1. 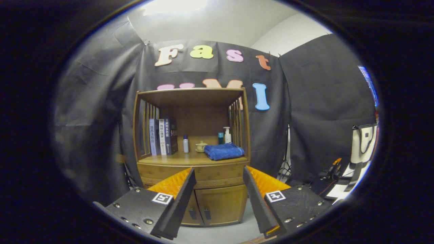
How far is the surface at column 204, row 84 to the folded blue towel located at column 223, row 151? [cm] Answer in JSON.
{"estimate_cm": 65.7}
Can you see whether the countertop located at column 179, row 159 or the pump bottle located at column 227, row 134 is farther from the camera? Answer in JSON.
{"estimate": "pump bottle"}
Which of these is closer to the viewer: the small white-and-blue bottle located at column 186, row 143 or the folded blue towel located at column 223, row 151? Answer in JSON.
{"estimate": "folded blue towel"}
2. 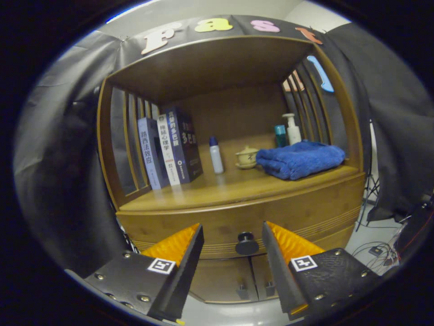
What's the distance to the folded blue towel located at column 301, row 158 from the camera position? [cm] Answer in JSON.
{"estimate_cm": 24.5}
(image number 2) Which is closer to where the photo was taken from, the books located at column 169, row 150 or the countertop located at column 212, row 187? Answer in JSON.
{"estimate": "countertop"}
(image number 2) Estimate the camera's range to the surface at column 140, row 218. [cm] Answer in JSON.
{"estimate_cm": 24.6}
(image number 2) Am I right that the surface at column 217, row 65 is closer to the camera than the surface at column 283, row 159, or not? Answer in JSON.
{"estimate": false}
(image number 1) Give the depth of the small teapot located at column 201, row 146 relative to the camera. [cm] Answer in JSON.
{"estimate_cm": 68.1}
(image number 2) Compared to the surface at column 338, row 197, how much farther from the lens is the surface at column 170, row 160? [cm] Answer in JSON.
{"estimate_cm": 23.4}
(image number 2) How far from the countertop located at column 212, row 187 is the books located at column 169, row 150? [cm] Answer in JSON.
{"estimate_cm": 20.0}
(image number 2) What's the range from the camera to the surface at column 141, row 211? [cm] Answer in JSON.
{"estimate_cm": 25.7}
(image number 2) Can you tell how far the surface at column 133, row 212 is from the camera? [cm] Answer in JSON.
{"estimate_cm": 25.7}
